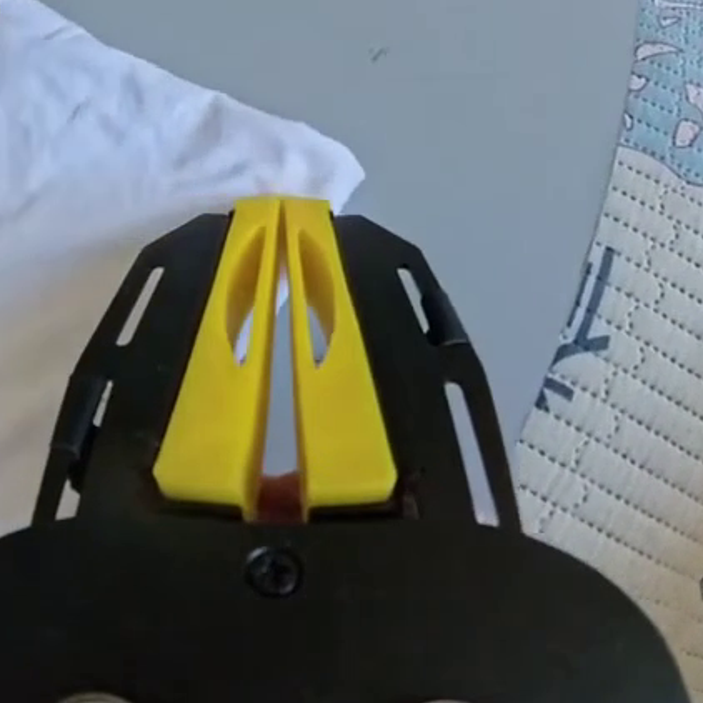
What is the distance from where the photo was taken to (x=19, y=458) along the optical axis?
0.558 feet

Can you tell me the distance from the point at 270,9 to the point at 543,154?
6.71 inches

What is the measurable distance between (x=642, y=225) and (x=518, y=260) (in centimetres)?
6.3

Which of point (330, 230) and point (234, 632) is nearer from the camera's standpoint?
point (234, 632)

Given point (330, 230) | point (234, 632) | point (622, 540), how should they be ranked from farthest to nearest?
point (622, 540)
point (330, 230)
point (234, 632)

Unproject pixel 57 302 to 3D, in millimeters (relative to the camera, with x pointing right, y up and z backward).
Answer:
(-128, 15, -180)

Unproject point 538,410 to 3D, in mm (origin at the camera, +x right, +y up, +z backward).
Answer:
(71, -25, -178)

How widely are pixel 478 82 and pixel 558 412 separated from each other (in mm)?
150

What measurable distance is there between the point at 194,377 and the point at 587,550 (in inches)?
6.58

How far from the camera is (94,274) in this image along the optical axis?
18.2 centimetres

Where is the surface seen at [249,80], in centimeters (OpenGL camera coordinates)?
(-5.0, 13.4, -20.4)

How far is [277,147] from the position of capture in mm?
186

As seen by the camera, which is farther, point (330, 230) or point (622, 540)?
point (622, 540)

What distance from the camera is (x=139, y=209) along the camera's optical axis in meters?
0.186

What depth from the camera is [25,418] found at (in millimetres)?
173

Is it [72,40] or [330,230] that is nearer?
[330,230]

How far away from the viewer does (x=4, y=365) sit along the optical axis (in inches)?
6.96

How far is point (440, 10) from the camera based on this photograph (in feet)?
0.661

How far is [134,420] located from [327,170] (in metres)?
0.145

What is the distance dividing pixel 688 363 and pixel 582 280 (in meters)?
0.059

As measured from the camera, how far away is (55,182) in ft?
0.627

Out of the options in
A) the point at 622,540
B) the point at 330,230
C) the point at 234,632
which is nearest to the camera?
the point at 234,632

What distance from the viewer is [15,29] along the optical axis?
0.205m
